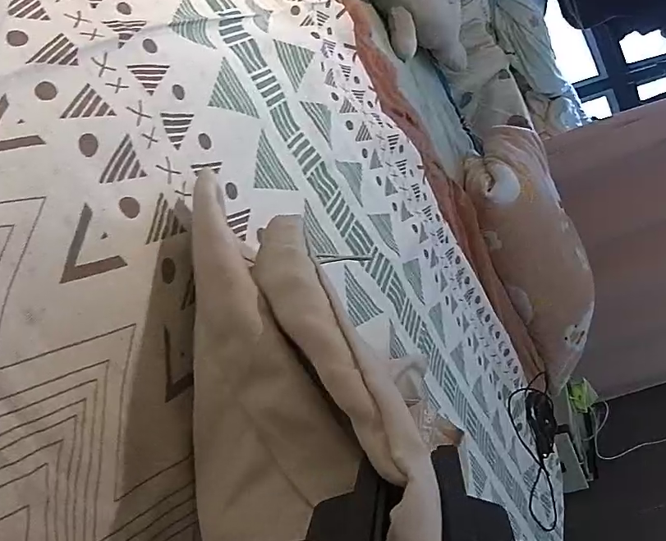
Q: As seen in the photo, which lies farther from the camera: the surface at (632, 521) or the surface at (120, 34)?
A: the surface at (632, 521)
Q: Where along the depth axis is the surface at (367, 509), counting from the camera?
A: around 8.9 centimeters
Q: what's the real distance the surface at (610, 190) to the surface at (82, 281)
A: around 167.4 centimeters
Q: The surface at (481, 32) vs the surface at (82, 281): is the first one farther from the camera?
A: yes
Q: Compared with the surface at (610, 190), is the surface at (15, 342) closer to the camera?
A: yes
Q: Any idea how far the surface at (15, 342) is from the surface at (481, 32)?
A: around 162.3 centimeters
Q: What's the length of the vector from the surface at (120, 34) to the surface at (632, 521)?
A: around 203.6 centimeters
